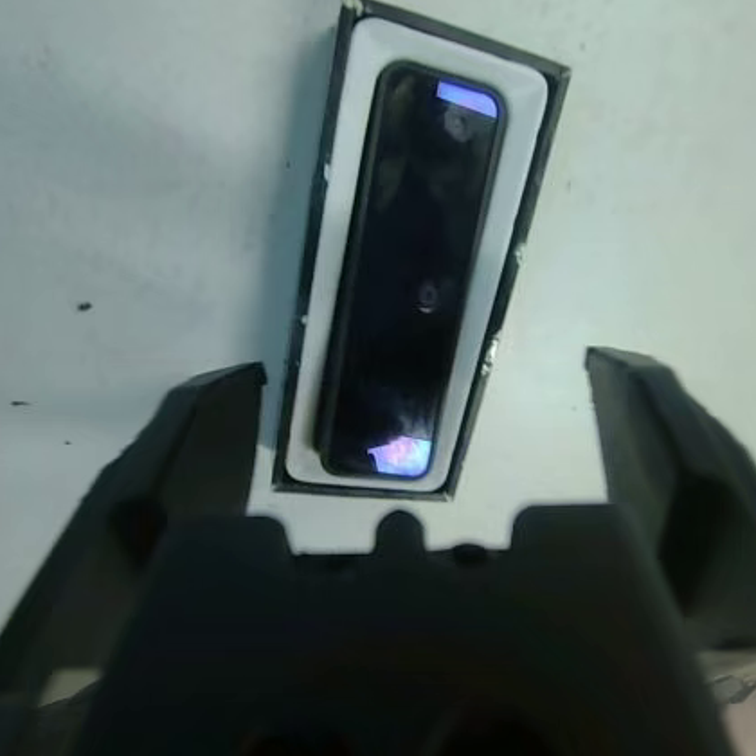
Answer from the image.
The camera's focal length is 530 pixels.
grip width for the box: 5 cm
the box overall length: 11 cm
